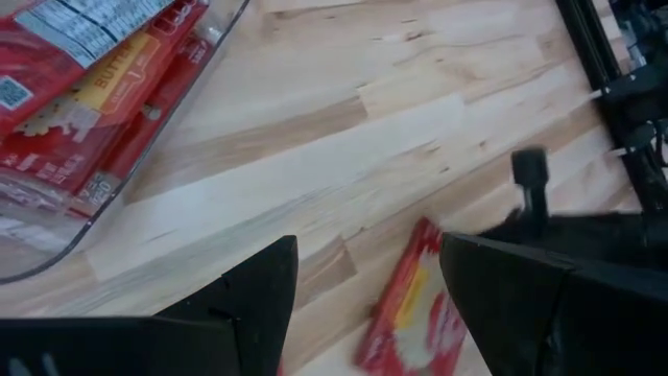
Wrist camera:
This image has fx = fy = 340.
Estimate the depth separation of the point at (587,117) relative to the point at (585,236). 32.5 centimeters.
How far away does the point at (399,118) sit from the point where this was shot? 38.9 centimeters.
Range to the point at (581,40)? 59.1 centimeters.
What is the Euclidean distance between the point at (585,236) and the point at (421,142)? 18.8 centimeters.
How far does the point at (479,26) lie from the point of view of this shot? 49.2 centimeters.
